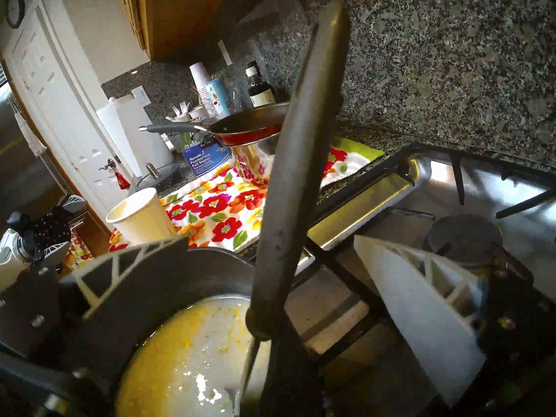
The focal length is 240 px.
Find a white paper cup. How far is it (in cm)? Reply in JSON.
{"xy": [140, 217], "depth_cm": 33.3}
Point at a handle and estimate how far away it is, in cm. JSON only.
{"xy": [170, 127], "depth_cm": 52.4}
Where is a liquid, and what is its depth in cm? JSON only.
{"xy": [184, 375], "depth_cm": 14.2}
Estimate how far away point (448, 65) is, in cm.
30.1
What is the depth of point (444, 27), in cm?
27.5
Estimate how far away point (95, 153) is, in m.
1.543
